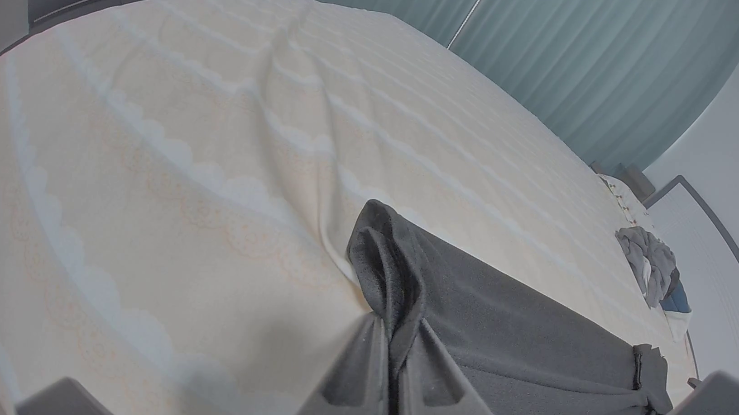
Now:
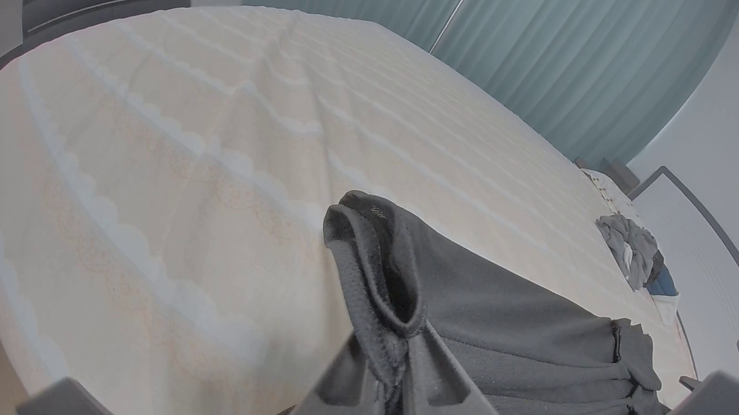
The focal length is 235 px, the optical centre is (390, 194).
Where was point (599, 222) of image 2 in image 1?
[619, 235]
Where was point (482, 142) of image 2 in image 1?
[507, 147]
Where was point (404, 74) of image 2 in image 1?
[424, 70]
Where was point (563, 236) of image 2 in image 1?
[589, 254]
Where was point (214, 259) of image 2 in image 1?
[200, 318]
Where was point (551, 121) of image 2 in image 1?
[569, 123]
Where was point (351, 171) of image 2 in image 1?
[370, 190]
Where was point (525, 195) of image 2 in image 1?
[552, 208]
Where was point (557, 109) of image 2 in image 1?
[576, 111]
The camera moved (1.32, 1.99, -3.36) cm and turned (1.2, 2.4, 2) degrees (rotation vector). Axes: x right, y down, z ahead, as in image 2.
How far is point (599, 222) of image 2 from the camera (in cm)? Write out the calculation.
Same point in image 1: (619, 235)
Lens distortion: too large to triangulate
Estimated depth ≈ 55.4 cm
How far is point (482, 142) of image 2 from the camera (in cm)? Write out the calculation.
Same point in image 1: (507, 147)
Lens distortion: too large to triangulate
Estimated depth ≈ 44.7 cm
